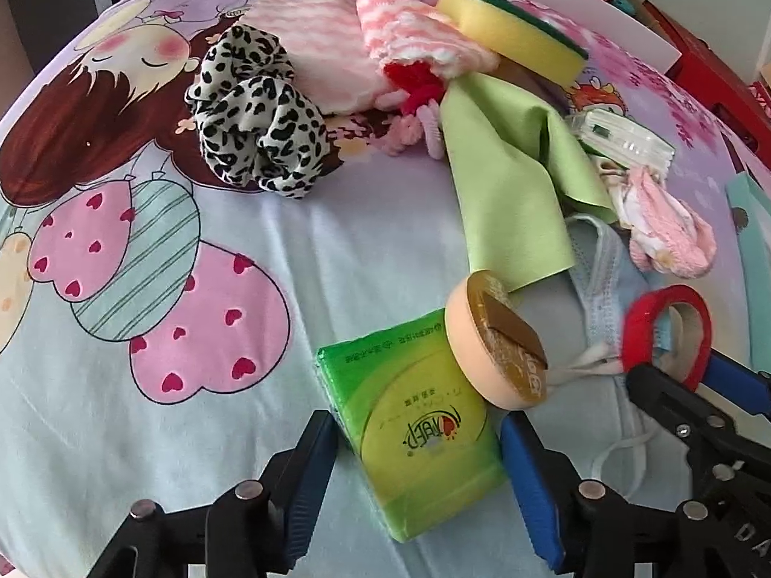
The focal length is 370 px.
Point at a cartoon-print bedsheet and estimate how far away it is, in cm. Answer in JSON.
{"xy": [116, 423], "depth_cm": 10.0}
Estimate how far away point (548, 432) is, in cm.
13.7
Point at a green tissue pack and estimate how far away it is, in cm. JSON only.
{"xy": [418, 429], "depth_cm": 10.5}
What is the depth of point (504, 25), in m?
0.137
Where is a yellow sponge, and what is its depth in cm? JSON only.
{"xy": [509, 30], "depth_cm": 13.9}
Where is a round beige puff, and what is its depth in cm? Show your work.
Location: (495, 343)
Edges: (454, 290), (536, 405)
Size in the image = sqrt((536 - 454)**2 + (405 - 290)**2) = 141 px
Real size ~ 4.3 cm
Depth = focal length * real size / size in the image = 370 * 4.3 / 141 = 11.3 cm
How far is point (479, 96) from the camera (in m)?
0.135
